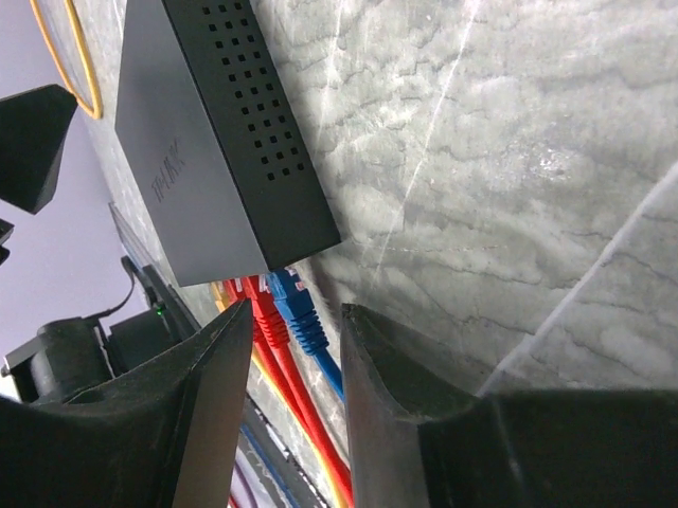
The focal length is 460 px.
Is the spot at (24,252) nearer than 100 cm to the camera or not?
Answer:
yes
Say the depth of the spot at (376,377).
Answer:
8.4 cm
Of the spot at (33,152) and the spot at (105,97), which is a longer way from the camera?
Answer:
the spot at (105,97)
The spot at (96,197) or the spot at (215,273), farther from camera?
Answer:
the spot at (96,197)
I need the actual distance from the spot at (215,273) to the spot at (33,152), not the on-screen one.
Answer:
13.1 cm
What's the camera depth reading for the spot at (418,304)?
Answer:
12.0 cm
